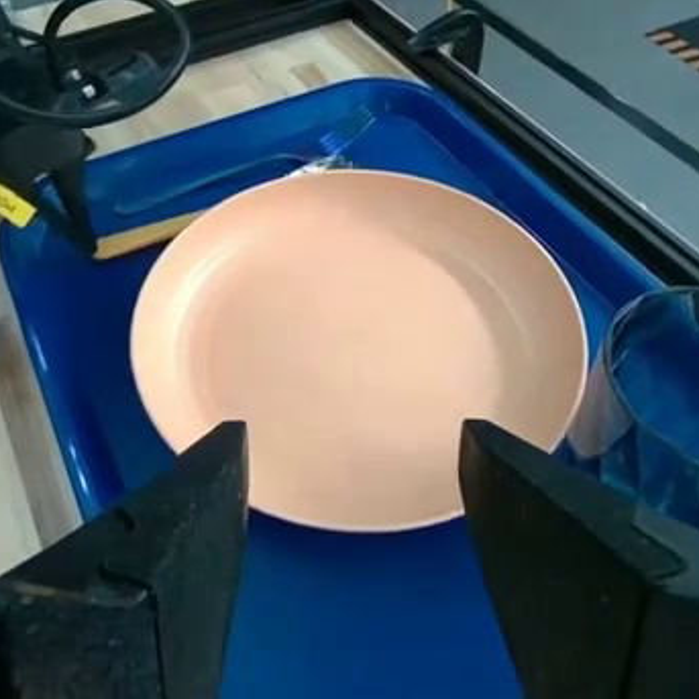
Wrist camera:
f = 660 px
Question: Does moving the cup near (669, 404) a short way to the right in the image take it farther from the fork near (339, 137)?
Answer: yes

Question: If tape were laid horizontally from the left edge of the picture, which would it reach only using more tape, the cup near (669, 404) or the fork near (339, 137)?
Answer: the cup

